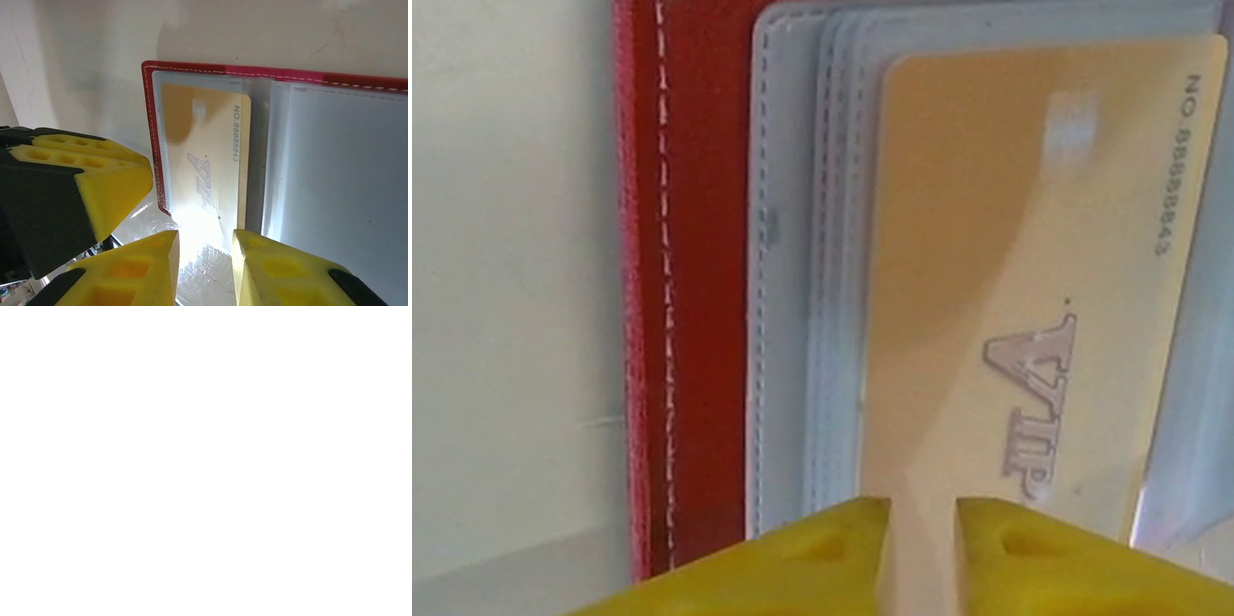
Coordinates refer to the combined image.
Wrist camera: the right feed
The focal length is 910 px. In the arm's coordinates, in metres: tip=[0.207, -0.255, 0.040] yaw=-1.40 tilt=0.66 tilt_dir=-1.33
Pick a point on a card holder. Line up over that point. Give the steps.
Card holder: pixel (690, 232)
Spot straight below the gripper: (854, 480)
Gap right in the picture ≈ -0.013 m
Gap up in the picture ≈ 0.034 m
Picture right, in the arm's axes = (cos(yaw), sin(yaw)) = (cos(-1.40), sin(-1.40)) = (0.170, -0.985)
Picture up, in the arm's axes = (-sin(yaw), cos(yaw)) = (0.985, 0.170)
Move = gap right * picture right + gap up * picture up = -0.013 * (0.170, -0.985) + 0.034 * (0.985, 0.170) = (0.031, 0.019) m
New position = tip + move = (0.207, -0.255) + (0.031, 0.019) = (0.238, -0.236) m
Length of the move = sqrt(0.031^2 + 0.019^2) = 0.036 m
Lined up already (within 0.02 m)? 0.036 >= 0.02, so no
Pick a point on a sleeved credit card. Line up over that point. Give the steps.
Sleeved credit card: pixel (1038, 253)
Spot straight below the gripper: (854, 480)
Gap right in the picture ≈ 0.026 m
Gap up in the picture ≈ 0.022 m
Picture right, in the arm's axes = (cos(yaw), sin(yaw)) = (cos(-1.40), sin(-1.40)) = (0.170, -0.985)
Picture up, in the arm's axes = (-sin(yaw), cos(yaw)) = (0.985, 0.170)
Move = gap right * picture right + gap up * picture up = 0.026 * (0.170, -0.985) + 0.022 * (0.985, 0.170) = (0.026, -0.022) m
New position = tip + move = (0.207, -0.255) + (0.026, -0.022) = (0.233, -0.277) m
Length of the move = sqrt(0.026^2 + (-0.022)^2) = 0.034 m
Lined up already (within 0.02 m)? 0.034 >= 0.02, so no
